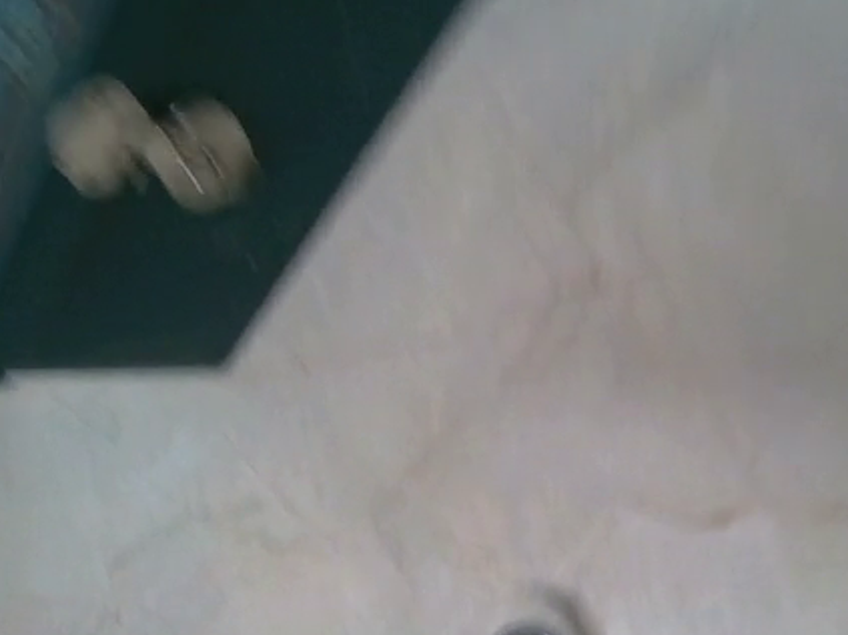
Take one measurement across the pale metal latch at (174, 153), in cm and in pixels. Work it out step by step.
Actual size ≈ 4.2 cm
Endpoints: (49, 127), (254, 170)
Size in pixels = √((254 − 49)² + (170 − 127)²) = 209 px
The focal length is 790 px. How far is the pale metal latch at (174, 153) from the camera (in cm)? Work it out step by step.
Distance from the camera = focal length × actual size ÷ size in pixels = 790 × 4.2 ÷ 209 = 15.9 cm
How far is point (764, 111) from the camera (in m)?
0.14
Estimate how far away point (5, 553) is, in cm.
35.4
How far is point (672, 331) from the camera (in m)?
0.15
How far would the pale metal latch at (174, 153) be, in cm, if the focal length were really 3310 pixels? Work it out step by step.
Distance from the camera = focal length × actual size ÷ size in pixels = 3310 × 4.2 ÷ 209 = 66.5 cm
